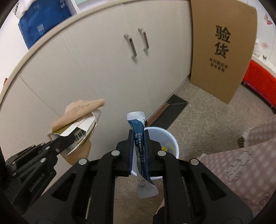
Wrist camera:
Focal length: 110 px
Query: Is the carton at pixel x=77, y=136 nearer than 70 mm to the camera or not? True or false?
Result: False.
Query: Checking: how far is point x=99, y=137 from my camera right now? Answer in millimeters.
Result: ~484 mm.
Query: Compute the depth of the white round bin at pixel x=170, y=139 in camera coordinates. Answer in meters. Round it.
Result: ~0.44 m.
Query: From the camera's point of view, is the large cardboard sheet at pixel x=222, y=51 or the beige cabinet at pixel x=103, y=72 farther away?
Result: The large cardboard sheet.
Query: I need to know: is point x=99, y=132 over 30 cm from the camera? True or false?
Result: True.
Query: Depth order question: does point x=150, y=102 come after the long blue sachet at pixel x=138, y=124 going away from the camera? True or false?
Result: True.
